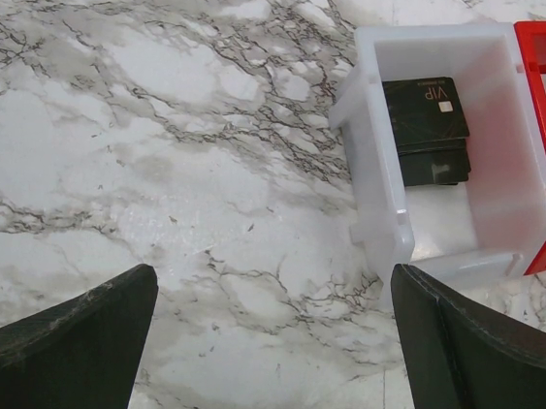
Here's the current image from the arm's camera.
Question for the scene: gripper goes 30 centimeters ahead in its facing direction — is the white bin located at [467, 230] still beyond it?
No.

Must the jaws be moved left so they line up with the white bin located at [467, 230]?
No.

